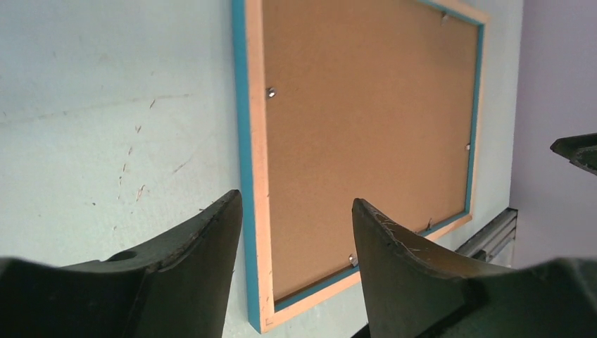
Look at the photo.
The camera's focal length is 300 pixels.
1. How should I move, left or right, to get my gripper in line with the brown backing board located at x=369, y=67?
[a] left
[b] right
b
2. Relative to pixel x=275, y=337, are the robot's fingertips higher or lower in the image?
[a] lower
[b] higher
b
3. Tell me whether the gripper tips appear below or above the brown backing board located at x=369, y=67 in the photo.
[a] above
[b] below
b
